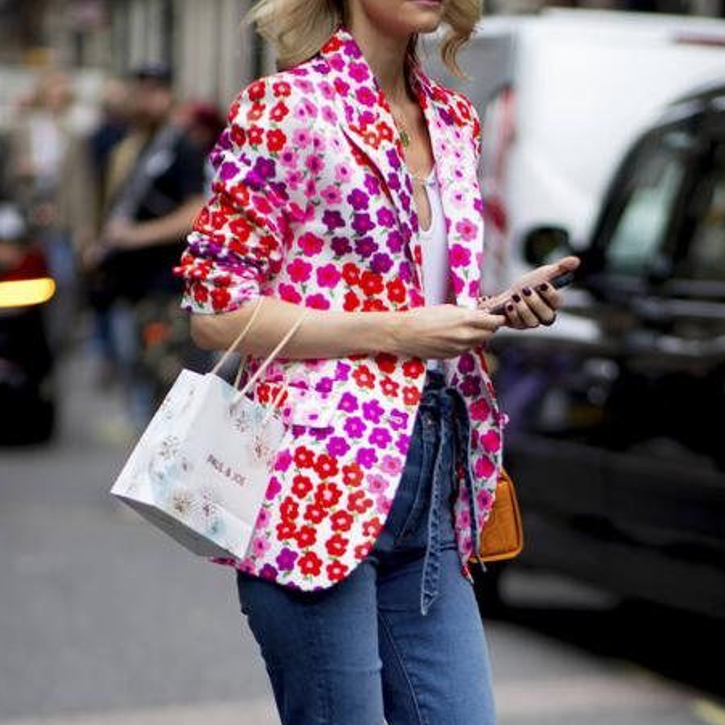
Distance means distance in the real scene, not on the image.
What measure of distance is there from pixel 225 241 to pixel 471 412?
0.47m

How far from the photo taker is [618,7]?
814 inches

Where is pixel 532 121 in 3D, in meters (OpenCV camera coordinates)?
(0.66, -0.93, 9.46)

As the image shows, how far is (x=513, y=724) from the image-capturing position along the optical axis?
6641 millimetres

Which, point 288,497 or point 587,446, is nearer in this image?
point 288,497

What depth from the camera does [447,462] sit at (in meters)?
3.62

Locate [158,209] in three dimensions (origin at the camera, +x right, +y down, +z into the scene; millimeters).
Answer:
(-933, -698, 11181)

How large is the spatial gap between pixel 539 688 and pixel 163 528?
147 inches

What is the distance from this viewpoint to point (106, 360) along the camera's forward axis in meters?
16.4

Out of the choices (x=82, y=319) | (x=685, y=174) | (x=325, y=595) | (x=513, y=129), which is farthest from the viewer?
(x=82, y=319)

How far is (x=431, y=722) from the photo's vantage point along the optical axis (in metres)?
3.57

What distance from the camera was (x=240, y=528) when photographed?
347cm

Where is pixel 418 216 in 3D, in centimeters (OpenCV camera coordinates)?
(8, -22, 364)

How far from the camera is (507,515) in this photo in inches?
148

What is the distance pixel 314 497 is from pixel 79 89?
84.3 ft

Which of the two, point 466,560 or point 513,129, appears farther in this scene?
point 513,129

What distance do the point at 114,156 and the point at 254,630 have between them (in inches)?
337

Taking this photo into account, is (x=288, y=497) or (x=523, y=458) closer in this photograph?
(x=288, y=497)

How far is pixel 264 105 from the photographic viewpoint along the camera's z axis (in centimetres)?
354

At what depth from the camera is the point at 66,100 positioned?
65.3 ft

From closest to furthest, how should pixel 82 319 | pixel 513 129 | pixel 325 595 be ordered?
1. pixel 325 595
2. pixel 513 129
3. pixel 82 319

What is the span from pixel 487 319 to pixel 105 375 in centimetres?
1397

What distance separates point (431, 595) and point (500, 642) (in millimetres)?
4405
